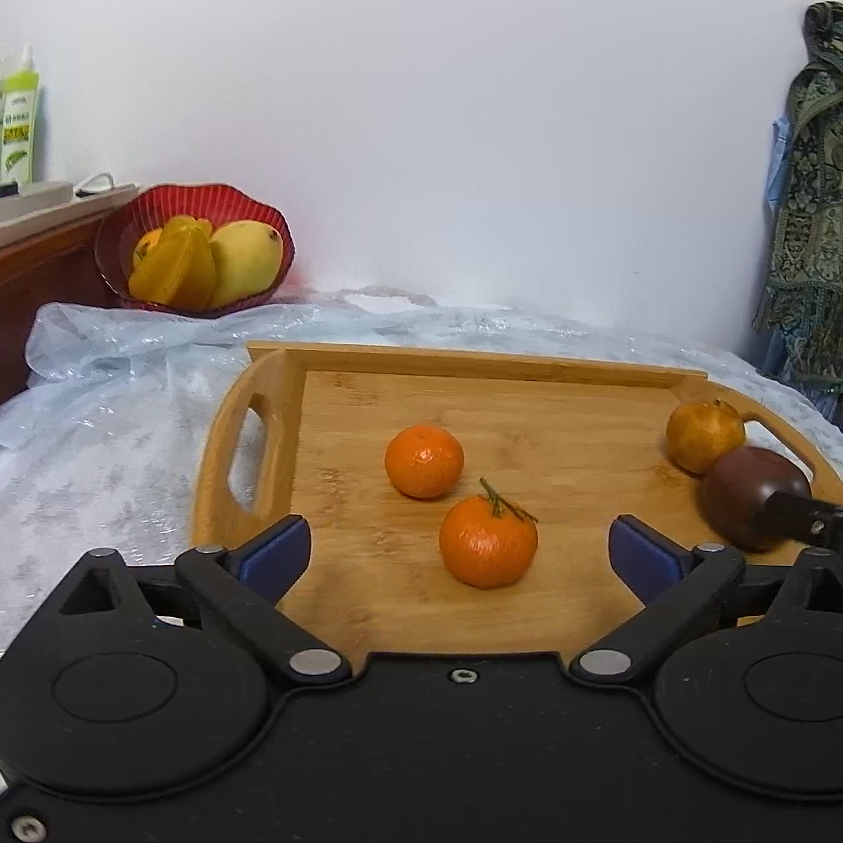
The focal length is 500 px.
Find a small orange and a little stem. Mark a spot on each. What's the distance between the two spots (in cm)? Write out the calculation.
Small orange: pixel (423, 455), depth ≈ 22.7 cm
Little stem: pixel (496, 500), depth ≈ 19.8 cm
Gap across the image ≈ 3.5 cm
Depth gap = 22.7 − 19.8 = 2.9 cm
Total distance = √(gap across the image² + depth gap²) = √(3.5² + 2.9²) = 4.5 cm
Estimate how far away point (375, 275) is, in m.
0.638
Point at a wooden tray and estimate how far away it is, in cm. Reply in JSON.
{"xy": [570, 438], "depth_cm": 31.1}
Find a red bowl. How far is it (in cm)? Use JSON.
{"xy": [217, 201], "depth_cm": 49.9}
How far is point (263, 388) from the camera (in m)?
0.257
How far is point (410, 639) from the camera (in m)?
0.167
